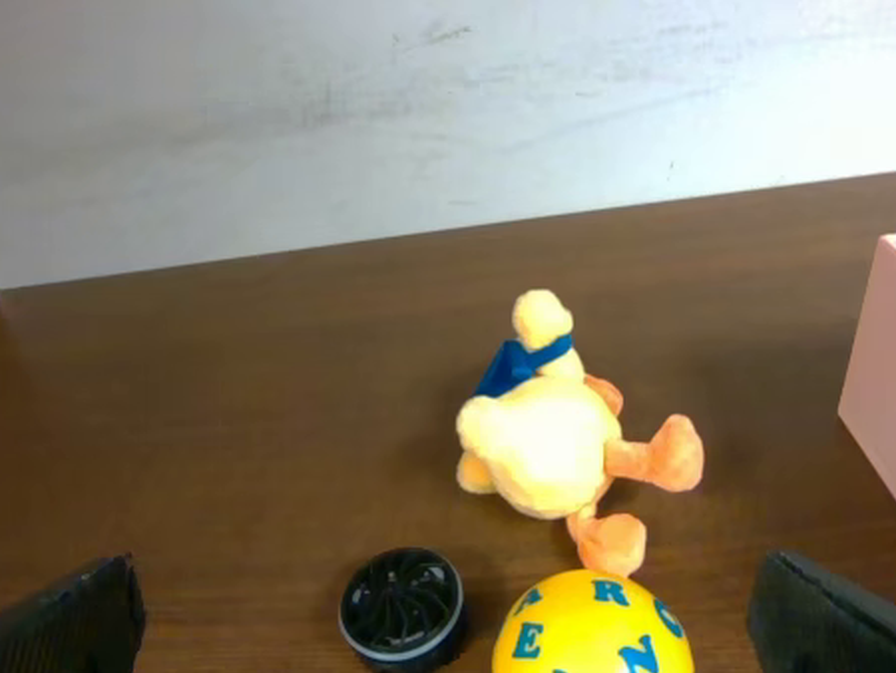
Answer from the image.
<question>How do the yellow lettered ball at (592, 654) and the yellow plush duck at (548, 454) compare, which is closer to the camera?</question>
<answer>The yellow lettered ball.</answer>
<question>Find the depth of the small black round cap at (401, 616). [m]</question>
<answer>Roughly 0.259 m.</answer>
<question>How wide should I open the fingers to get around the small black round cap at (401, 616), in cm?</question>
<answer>My estimate is 5.0 cm.</answer>
